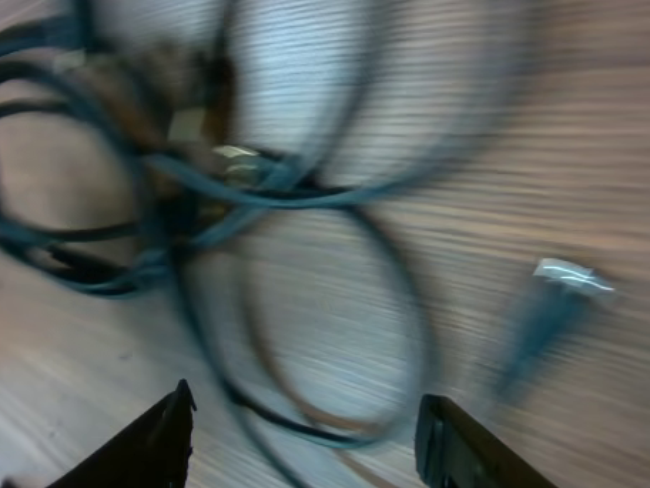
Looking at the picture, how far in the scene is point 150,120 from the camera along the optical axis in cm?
20.9

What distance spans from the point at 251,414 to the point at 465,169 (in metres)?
0.159

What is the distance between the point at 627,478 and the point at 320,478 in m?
0.125

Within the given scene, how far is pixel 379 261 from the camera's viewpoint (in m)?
0.163

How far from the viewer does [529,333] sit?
141 mm

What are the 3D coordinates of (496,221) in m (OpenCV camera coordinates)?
(0.050, -0.006, 0.137)

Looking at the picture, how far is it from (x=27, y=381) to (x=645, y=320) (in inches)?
17.62

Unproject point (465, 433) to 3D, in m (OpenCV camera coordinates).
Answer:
(0.023, 0.031, 0.075)

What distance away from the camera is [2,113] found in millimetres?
285

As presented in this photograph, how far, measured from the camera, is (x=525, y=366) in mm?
144

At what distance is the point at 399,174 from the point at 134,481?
0.114 m

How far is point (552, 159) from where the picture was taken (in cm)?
12.5

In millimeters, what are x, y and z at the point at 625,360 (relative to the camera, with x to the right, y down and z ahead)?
(82, 32, 128)

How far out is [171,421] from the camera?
0.263 ft

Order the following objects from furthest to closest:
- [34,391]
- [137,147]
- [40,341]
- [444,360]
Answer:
[34,391] → [40,341] → [137,147] → [444,360]

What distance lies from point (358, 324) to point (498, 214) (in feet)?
0.219

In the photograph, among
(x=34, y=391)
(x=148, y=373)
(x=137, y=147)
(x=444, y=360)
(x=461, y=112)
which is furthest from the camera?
(x=34, y=391)

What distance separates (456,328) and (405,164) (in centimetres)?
5.6

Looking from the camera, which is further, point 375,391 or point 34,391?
point 34,391

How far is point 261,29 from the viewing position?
0.164m

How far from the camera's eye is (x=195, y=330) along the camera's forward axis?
0.767 feet

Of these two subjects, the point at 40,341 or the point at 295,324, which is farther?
the point at 40,341

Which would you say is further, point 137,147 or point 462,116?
point 137,147
